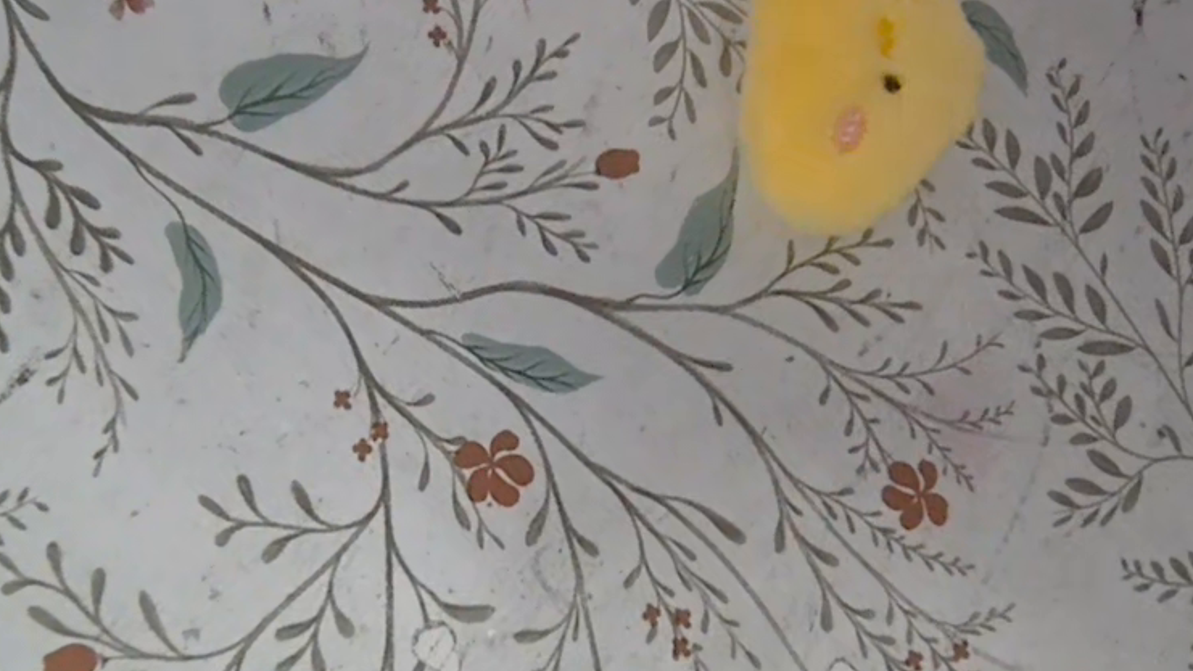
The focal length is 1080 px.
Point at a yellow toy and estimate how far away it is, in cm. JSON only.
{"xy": [858, 36], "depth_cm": 20.9}
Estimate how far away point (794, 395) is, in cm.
22.9
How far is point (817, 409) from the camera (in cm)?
22.8
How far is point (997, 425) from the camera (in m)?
0.23
